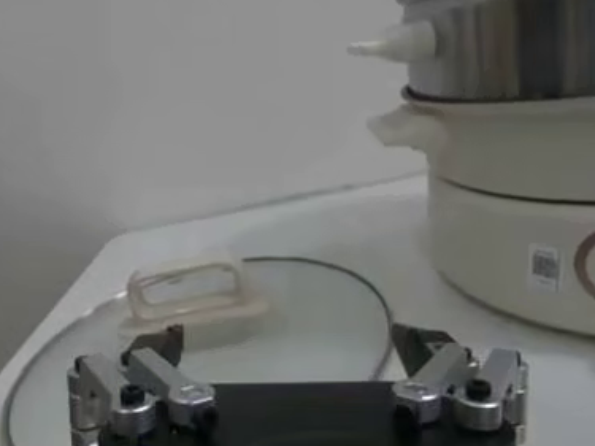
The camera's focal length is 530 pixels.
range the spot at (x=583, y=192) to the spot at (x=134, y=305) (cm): 30.0
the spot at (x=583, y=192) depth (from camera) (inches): 11.1
